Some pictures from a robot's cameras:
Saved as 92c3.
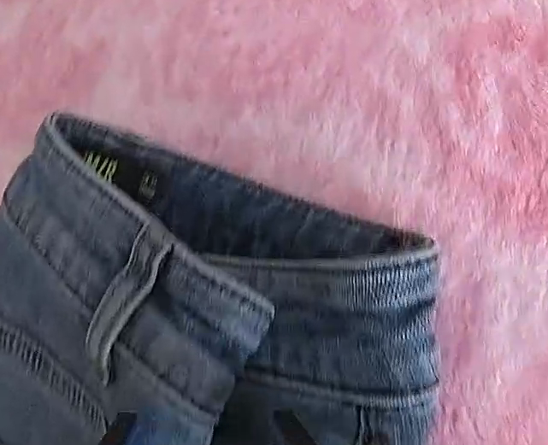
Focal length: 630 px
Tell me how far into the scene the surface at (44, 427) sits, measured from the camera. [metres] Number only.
0.196

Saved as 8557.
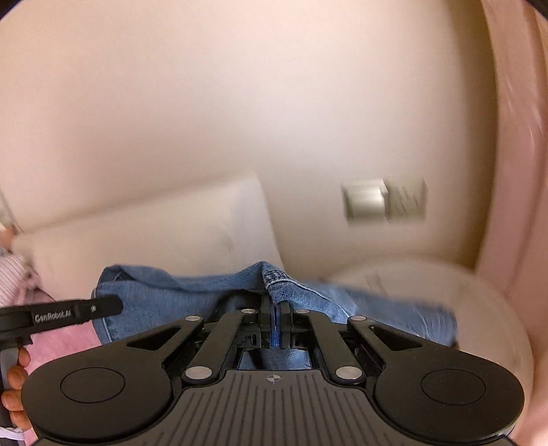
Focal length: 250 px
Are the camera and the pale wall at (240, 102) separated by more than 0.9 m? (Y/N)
N.

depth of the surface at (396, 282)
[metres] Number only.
0.439

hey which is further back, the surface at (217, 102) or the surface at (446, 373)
surface at (217, 102)

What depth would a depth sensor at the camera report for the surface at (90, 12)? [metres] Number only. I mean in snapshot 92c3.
0.368

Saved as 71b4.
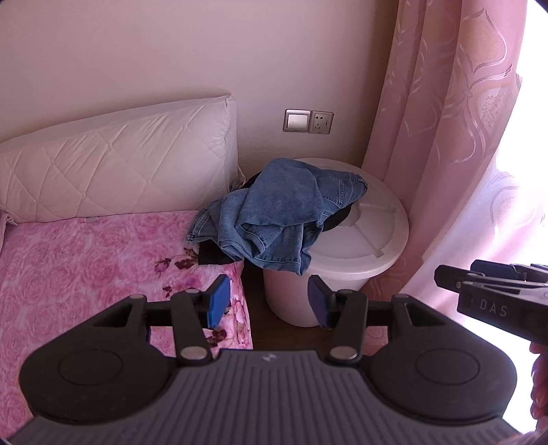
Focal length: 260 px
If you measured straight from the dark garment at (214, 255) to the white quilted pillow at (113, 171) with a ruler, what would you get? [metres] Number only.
0.371

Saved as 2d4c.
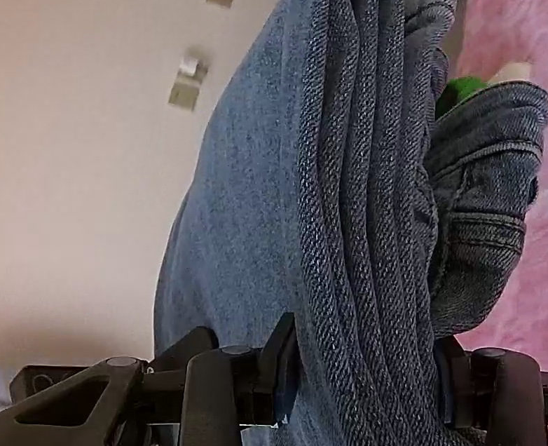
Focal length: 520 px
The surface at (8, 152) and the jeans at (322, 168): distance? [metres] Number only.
1.709

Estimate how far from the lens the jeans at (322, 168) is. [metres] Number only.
0.106

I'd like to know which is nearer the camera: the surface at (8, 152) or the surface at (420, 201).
surface at (420, 201)

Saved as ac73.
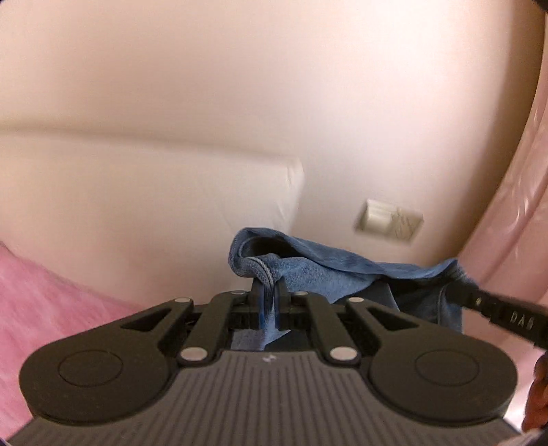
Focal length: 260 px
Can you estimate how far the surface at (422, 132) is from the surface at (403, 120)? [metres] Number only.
0.056

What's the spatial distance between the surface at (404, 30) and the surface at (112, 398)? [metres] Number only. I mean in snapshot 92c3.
0.158

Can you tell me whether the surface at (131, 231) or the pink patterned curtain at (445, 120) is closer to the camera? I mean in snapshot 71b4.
pink patterned curtain at (445, 120)

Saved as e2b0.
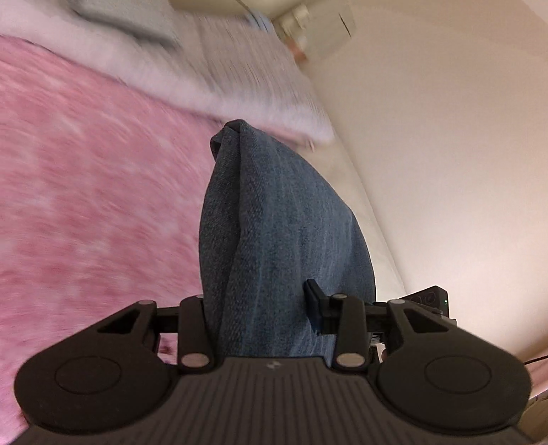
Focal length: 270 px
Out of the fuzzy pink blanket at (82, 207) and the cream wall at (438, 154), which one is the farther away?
cream wall

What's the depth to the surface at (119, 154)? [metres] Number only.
0.515

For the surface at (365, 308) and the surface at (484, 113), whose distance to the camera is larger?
surface at (484, 113)

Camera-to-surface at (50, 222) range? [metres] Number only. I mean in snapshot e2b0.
0.329

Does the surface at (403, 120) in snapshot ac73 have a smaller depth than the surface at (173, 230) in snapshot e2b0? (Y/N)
Y.

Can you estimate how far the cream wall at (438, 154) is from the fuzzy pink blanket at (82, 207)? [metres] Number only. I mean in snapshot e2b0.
1.381

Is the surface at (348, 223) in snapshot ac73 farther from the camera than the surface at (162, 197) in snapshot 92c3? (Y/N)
Y.

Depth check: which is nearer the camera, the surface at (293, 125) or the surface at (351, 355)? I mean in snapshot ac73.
surface at (351, 355)

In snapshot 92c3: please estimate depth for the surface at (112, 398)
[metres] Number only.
0.177

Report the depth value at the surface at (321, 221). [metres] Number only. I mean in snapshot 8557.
0.553

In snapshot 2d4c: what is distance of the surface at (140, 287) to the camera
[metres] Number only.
1.619

